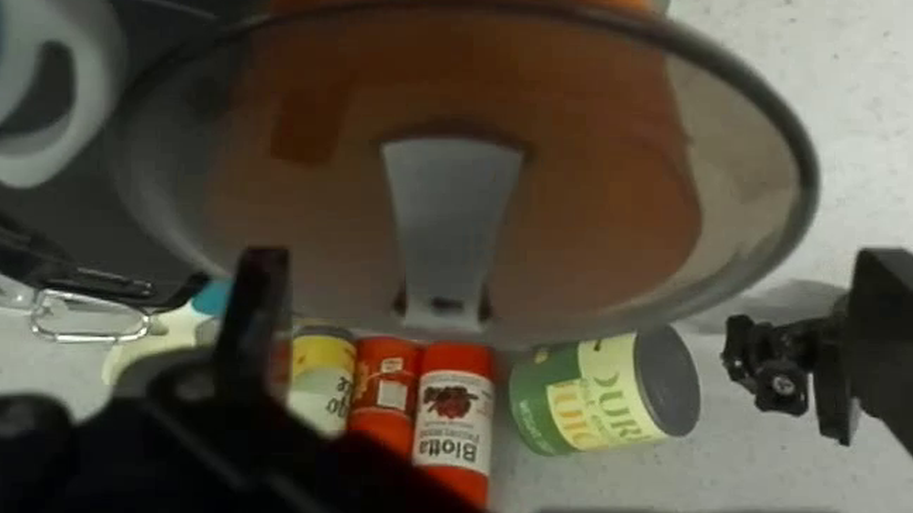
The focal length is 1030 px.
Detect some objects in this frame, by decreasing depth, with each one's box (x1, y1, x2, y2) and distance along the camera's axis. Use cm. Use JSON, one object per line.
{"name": "red bottle", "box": [348, 337, 421, 458], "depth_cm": 43.0}
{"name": "red bottle", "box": [411, 342, 495, 507], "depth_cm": 42.4}
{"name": "green can", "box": [509, 327, 700, 455], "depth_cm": 38.1}

